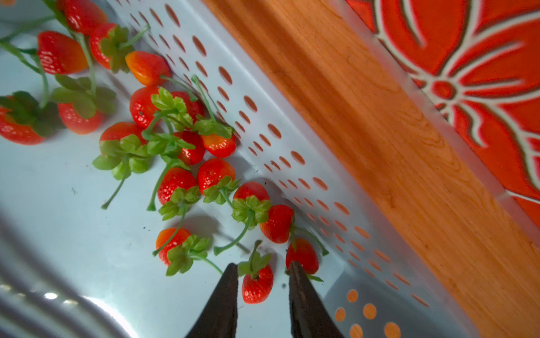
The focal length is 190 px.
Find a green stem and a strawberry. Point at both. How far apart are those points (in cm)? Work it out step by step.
Green stem: at (79, 35), depth ≈ 11.9 cm
Strawberry: at (147, 65), depth ≈ 12.1 cm
Gap in the image plane ≈ 4.5 cm
Depth gap = 12.1 - 11.9 = 0.2 cm
Total distance = √(gap in the image plane² + depth gap²) = √(4.5² + 0.2²) = 4.5 cm
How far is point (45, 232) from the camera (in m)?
0.118
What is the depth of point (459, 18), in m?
0.165
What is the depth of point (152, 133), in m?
0.111
